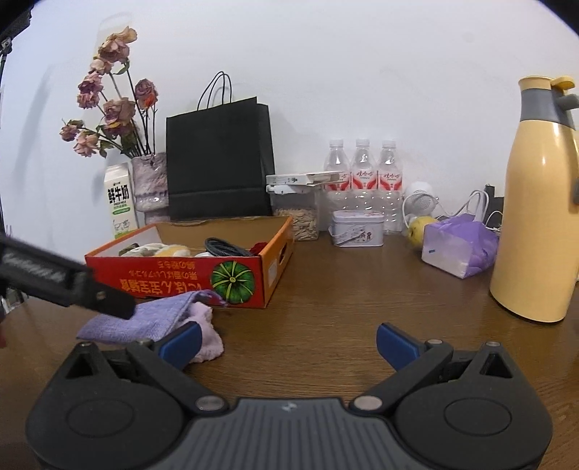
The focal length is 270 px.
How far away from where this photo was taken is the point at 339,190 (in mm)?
600

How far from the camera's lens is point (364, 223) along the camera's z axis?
53.2 centimetres

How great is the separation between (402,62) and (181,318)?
2.369 feet

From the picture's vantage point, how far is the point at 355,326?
291mm

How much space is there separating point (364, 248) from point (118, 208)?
2.060 feet

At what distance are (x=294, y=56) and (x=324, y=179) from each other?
0.363 metres

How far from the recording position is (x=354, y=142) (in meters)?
0.602

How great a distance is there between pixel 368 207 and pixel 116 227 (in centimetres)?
65.7

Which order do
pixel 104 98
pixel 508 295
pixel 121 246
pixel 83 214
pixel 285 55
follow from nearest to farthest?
1. pixel 508 295
2. pixel 121 246
3. pixel 285 55
4. pixel 104 98
5. pixel 83 214

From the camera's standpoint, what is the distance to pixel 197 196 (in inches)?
23.85

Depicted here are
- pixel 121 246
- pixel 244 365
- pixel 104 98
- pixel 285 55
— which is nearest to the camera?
pixel 244 365

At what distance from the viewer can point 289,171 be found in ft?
2.165

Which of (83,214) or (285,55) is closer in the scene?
(285,55)

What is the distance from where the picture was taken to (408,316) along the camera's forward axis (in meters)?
0.298

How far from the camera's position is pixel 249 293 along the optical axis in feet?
1.083

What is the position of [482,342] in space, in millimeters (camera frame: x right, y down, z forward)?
(210, 89, 229)

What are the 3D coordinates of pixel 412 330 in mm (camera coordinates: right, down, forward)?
(136, 78, 271)

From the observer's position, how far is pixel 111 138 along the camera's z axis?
0.580 metres

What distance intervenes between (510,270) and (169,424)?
1.259ft

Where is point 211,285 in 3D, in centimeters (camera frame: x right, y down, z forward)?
(-10.2, 3.2, 33.6)

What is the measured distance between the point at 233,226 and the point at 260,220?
0.060m
